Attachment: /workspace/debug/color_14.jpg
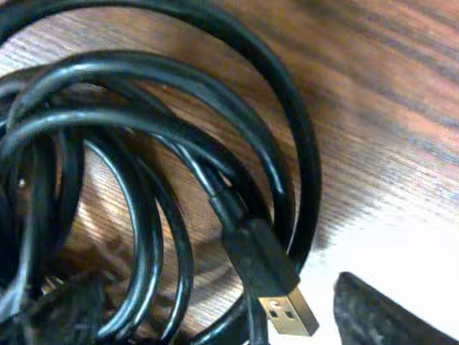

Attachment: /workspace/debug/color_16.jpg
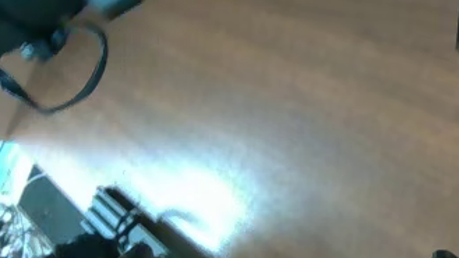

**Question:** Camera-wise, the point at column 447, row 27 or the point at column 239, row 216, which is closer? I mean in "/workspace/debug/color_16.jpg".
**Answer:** point at column 447, row 27

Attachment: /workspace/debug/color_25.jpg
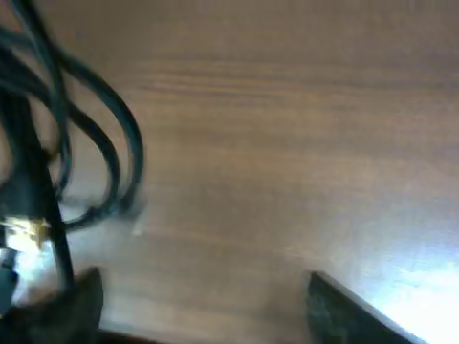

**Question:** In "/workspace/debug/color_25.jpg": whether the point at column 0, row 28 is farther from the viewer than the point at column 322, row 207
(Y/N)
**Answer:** Y

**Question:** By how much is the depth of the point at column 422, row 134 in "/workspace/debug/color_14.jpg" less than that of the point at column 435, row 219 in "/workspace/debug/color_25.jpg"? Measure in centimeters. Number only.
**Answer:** 23.5

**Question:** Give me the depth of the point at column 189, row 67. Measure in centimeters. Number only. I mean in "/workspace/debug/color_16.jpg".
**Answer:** 63.7

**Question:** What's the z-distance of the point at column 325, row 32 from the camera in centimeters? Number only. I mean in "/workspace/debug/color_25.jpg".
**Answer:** 34.0

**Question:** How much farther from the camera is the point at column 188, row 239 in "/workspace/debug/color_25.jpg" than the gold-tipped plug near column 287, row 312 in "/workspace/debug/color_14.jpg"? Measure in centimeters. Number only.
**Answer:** 29.3

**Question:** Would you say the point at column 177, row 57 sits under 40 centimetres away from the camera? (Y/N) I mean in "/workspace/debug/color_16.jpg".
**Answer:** N

